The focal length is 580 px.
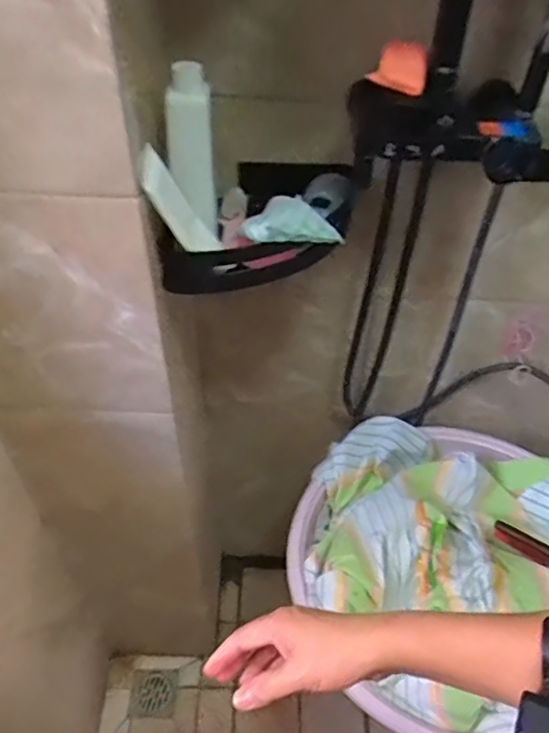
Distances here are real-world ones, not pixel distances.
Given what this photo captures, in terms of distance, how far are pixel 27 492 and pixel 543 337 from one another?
883 mm

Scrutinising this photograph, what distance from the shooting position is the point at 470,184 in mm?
769

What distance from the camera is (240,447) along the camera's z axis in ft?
3.854

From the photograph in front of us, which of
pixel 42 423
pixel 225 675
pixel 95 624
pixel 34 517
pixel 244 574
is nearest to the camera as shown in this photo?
pixel 225 675

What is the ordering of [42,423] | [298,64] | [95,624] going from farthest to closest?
[95,624] → [42,423] → [298,64]

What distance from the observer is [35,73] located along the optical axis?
1.608ft

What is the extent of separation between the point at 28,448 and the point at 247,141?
1.683 feet

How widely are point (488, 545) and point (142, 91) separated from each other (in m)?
0.799

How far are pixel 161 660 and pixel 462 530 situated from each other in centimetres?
85.3

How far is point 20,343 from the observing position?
26.97 inches

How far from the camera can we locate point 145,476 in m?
0.860

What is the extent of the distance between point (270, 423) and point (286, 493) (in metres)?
0.300

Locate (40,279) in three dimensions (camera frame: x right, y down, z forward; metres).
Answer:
(-0.245, -0.091, 0.622)

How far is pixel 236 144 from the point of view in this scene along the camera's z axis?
0.793 meters

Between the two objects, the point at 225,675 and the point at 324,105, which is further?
the point at 324,105

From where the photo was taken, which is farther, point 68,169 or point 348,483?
point 348,483

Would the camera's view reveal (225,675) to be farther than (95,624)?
No

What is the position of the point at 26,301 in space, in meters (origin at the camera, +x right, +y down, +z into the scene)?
(-0.269, -0.070, 0.642)

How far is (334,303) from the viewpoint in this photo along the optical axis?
925mm

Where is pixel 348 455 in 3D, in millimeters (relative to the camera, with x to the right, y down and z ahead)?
(130, 156, 1017)

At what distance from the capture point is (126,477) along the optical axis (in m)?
0.860

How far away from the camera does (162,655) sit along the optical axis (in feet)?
4.377

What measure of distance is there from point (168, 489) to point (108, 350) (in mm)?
283
